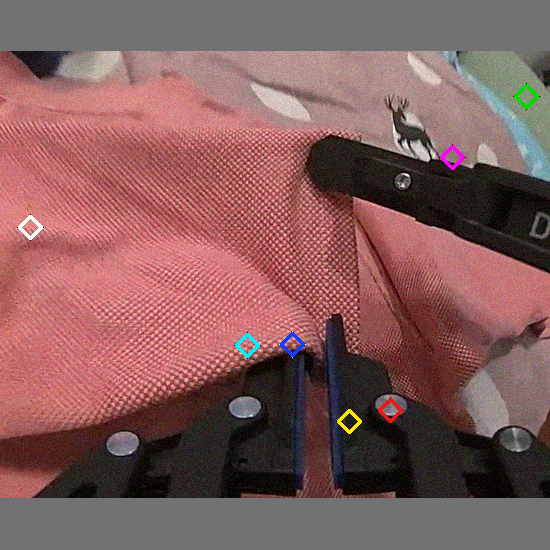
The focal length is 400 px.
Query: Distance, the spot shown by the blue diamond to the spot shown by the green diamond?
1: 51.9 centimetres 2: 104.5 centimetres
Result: 2
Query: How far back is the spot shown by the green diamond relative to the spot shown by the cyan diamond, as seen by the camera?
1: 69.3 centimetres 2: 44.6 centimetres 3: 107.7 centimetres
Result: 1
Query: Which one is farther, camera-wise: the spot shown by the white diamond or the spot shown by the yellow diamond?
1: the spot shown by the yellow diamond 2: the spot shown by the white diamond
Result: 2
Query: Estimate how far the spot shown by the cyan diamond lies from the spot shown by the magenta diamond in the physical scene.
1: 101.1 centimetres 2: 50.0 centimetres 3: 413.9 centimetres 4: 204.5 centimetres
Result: 2
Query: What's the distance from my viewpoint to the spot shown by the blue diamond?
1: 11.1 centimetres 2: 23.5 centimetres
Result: 1
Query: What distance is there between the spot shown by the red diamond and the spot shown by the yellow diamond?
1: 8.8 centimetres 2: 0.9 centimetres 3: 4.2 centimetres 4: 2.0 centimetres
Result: 2
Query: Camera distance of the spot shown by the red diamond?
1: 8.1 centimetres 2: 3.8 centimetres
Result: 1
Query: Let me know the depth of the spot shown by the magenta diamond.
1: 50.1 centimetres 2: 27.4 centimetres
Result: 1
